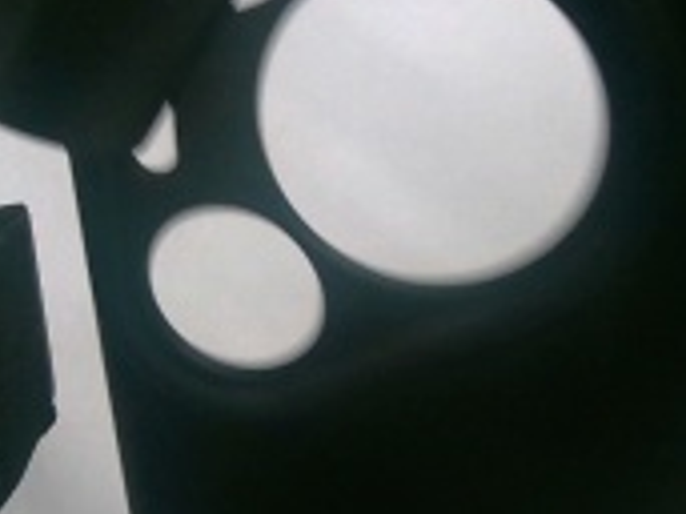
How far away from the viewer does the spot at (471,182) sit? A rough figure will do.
26 centimeters

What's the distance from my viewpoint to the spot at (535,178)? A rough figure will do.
25 centimeters

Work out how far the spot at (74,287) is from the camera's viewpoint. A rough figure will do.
26 centimeters

